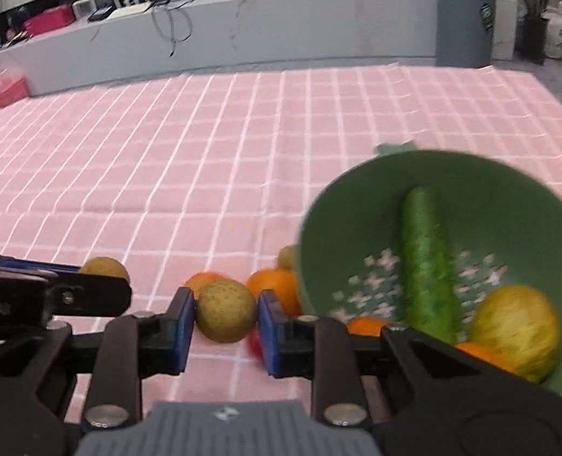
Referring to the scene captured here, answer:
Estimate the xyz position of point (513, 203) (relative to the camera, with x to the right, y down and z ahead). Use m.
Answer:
(0.173, -0.016, 0.265)

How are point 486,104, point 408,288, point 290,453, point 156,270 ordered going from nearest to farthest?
point 290,453 < point 408,288 < point 156,270 < point 486,104

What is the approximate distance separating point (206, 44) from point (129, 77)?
0.42m

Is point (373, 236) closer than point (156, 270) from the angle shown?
Yes

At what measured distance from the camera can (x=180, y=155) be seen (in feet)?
1.49

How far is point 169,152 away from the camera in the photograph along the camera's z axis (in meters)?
0.46

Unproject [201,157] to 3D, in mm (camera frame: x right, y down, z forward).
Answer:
(-89, -80, 448)

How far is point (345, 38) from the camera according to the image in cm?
161.6

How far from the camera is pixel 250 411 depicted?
0.188ft

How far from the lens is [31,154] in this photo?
50.7 centimetres

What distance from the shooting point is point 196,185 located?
0.41m

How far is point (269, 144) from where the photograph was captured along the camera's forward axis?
1.492 ft

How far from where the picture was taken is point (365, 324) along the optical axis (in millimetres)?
222

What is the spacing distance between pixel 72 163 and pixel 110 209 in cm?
13.7

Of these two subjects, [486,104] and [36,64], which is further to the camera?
[36,64]

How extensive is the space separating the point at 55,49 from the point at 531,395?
7.099ft

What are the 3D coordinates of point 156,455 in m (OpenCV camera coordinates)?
(-0.015, 0.031, 0.046)

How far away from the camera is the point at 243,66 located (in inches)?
67.25

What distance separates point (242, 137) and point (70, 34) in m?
1.68

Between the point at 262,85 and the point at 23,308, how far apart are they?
538 mm

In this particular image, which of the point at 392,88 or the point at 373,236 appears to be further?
the point at 392,88

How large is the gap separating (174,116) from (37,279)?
472 millimetres

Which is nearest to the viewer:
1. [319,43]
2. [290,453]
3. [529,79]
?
[290,453]
